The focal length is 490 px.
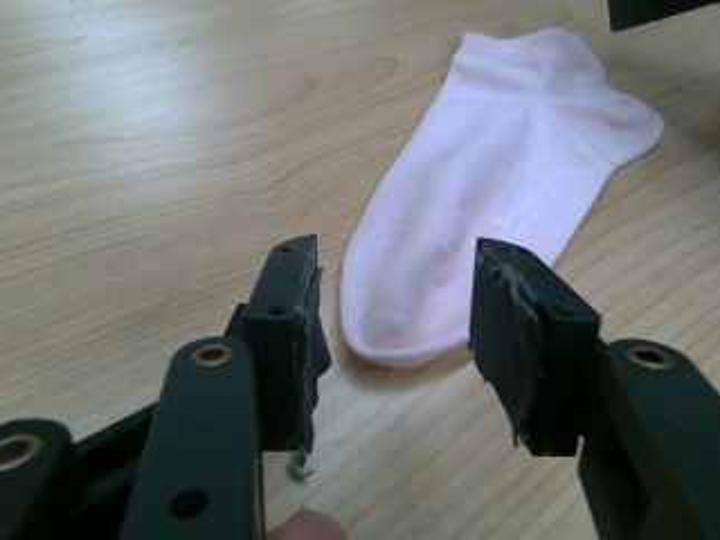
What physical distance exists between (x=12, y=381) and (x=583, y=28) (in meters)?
0.313

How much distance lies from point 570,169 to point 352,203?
9.4 cm

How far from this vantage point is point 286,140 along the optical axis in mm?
179

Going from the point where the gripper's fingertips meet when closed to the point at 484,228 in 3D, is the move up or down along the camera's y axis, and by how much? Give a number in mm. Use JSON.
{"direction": "up", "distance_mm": 22}

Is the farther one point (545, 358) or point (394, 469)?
point (394, 469)

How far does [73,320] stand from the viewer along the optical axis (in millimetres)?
125

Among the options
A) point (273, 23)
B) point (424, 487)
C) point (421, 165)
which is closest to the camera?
point (424, 487)

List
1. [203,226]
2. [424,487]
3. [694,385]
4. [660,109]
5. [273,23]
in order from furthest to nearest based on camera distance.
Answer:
[660,109] > [273,23] > [203,226] > [424,487] > [694,385]

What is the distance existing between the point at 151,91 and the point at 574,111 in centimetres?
18.0

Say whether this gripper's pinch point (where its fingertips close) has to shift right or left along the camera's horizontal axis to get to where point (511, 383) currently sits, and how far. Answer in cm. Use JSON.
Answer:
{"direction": "right", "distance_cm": 1.9}

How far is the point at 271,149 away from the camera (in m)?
0.175

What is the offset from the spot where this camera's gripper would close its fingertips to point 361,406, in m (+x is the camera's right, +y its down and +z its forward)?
(-0.007, 0.028, 0.013)

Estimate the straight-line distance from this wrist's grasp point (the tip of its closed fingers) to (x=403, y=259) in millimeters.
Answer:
39

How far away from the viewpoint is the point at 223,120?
7.05 inches

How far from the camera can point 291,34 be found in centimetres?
22.0

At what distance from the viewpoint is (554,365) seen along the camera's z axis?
0.075 m

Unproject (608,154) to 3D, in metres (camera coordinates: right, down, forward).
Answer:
(0.106, -0.050, 0.210)

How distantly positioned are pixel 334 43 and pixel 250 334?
0.609ft

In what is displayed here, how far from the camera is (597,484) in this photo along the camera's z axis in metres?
0.071

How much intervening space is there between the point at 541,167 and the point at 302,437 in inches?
6.13

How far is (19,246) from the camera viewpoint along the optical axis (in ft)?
0.441

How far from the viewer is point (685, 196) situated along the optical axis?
20.5 centimetres

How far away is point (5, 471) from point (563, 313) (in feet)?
0.249

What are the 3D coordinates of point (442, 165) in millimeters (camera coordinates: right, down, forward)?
(30, -38, 179)

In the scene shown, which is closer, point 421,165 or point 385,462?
point 385,462

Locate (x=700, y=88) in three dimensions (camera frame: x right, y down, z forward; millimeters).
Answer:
(182, -97, 264)
